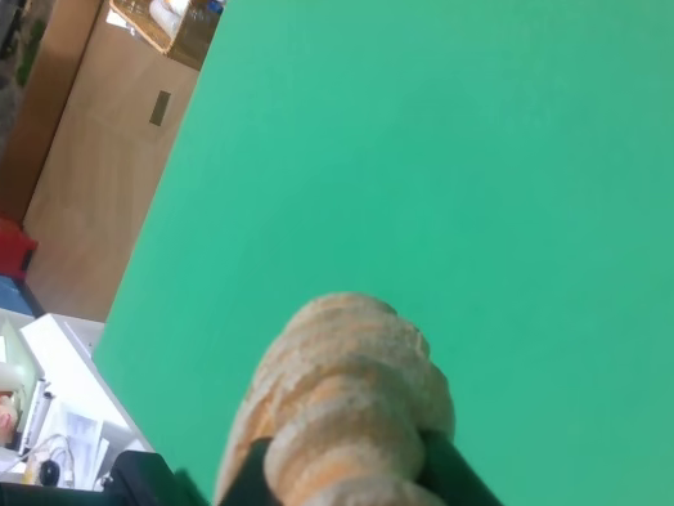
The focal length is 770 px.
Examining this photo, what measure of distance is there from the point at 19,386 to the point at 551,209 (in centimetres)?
158.7

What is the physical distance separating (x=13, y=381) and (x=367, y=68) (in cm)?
148.1

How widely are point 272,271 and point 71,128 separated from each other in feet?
11.306

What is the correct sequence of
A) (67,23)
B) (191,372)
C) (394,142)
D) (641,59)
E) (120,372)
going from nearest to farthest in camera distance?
1. (641,59)
2. (394,142)
3. (191,372)
4. (120,372)
5. (67,23)

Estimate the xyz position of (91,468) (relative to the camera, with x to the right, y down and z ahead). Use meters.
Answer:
(-0.430, 0.377, 1.350)

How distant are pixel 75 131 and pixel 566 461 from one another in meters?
3.633

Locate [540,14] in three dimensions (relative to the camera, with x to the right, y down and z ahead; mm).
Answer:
(112, -130, 437)

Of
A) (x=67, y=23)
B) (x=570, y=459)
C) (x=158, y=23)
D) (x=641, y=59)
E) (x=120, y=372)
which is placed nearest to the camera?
(x=570, y=459)

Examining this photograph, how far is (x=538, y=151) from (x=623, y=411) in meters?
0.144

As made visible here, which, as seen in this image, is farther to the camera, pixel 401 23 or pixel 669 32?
pixel 401 23

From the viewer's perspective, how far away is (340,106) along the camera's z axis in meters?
0.558

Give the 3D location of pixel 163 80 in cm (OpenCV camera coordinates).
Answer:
(-66.7, -66.3, 301.0)

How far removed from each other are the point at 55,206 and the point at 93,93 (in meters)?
0.566

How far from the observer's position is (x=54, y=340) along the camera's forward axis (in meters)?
1.680

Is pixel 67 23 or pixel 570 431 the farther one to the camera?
pixel 67 23

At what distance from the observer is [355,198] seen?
1.658ft

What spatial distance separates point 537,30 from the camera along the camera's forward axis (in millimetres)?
434

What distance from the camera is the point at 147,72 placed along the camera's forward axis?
10.407 feet

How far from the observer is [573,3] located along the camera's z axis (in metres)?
0.421

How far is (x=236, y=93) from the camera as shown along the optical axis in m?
0.694

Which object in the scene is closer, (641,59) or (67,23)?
(641,59)

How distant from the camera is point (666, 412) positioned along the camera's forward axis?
0.996ft

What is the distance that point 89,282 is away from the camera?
2905 millimetres
